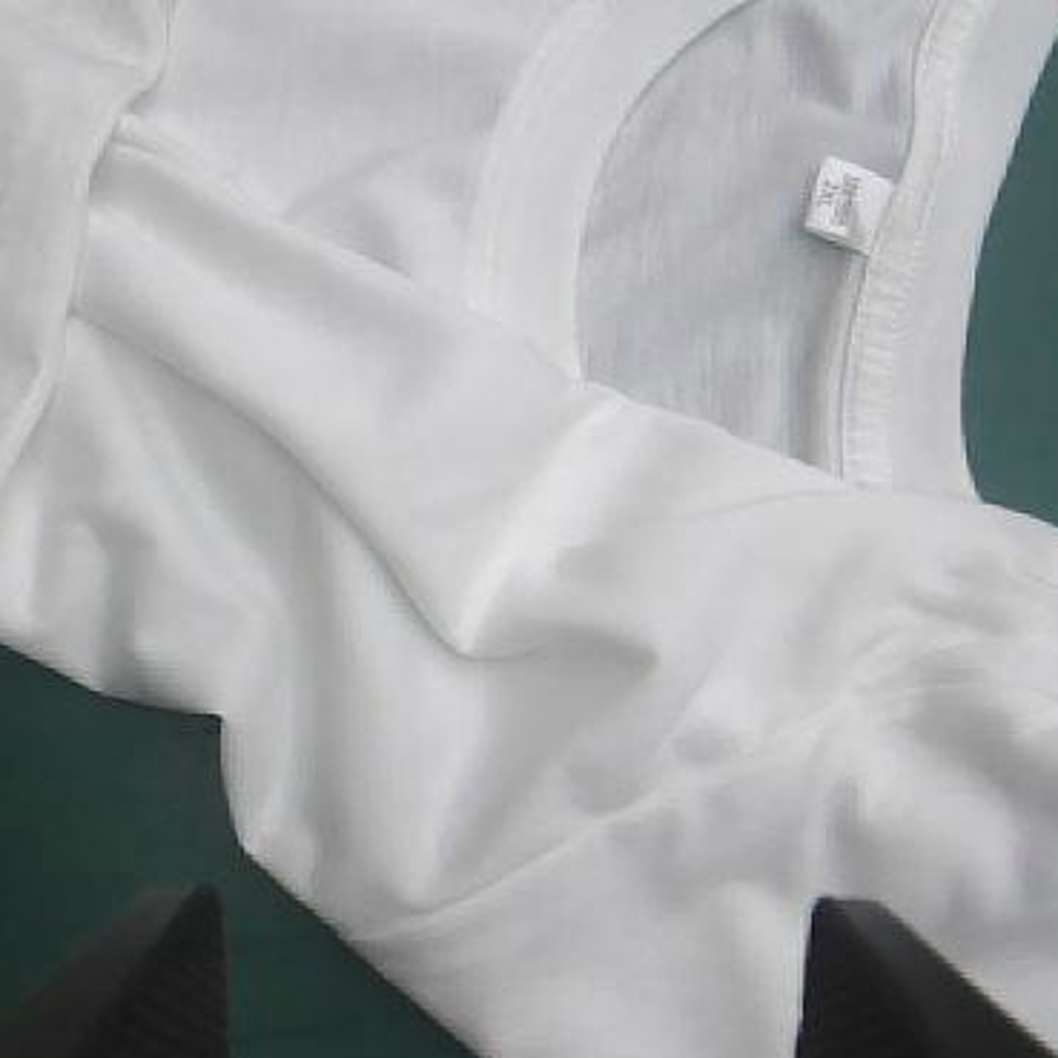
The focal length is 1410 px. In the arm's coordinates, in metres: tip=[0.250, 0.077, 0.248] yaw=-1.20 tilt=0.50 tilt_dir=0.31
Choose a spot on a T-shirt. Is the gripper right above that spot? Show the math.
T-shirt: at (428, 388)
Where the gripper would land: (471, 893)
Offset right in the picture ≈ -0.011 m
Offset up in the picture ≈ 0.103 m
Picture right, in the arm's axes = (cos(yaw), sin(yaw)) = (cos(-1.20), sin(-1.20)) = (0.362, -0.932)
Picture up, in the arm's axes = (-sin(yaw), cos(yaw)) = (0.932, 0.362)
Move = offset right × picture right + offset up × picture up = -0.011 × (0.362, -0.932) + 0.103 × (0.932, 0.362) = (0.092, 0.048) m
Target = tip + move = (0.250, 0.077) + (0.092, 0.048) = (0.342, 0.125) m
Length of the move = √(0.092² + 0.048²) = 0.104 m
Lined up (within 0.02 m)? 0.104 ≥ 0.02, so no
